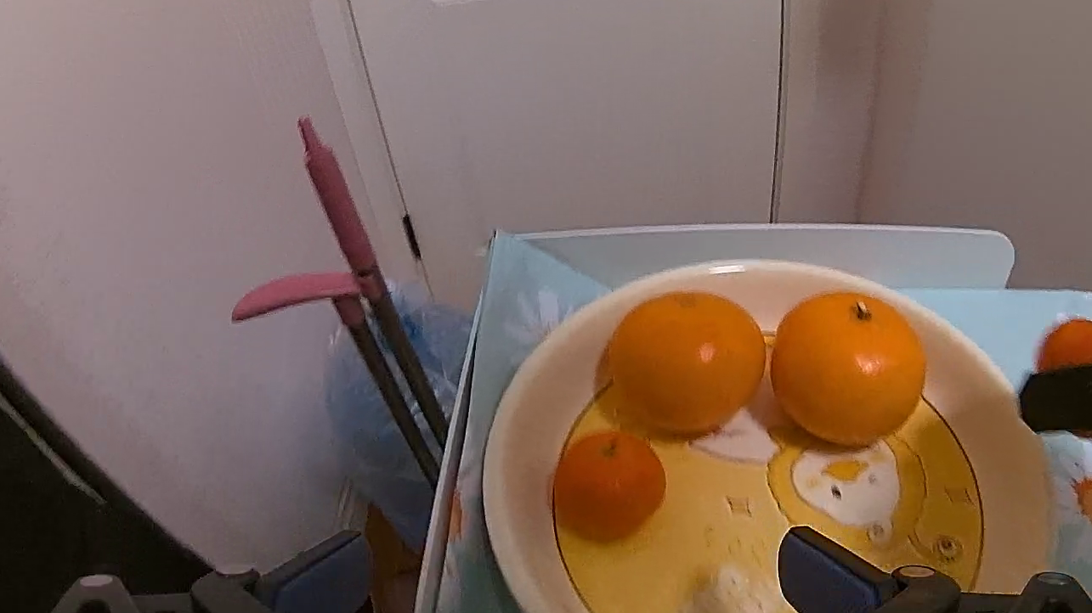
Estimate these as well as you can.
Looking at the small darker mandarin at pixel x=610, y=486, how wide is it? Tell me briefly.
It's about 3.7 centimetres across.
